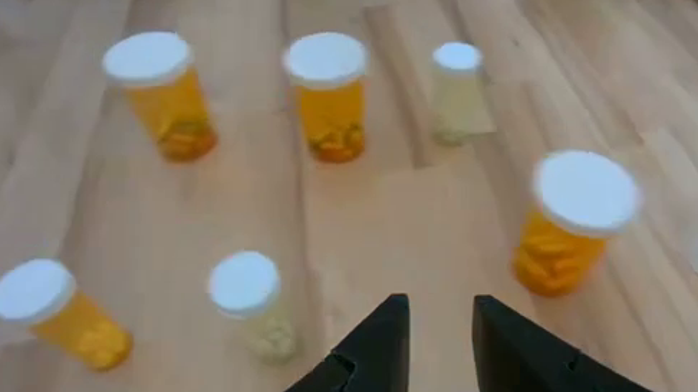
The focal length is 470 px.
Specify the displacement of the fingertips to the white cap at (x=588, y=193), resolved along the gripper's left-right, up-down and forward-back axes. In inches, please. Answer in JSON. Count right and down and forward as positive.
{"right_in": 2.7, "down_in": -0.1, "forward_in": 3.9}
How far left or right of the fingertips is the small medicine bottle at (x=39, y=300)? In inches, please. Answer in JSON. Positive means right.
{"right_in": -5.8}
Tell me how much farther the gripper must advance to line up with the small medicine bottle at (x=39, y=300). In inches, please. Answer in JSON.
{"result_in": 2.3}
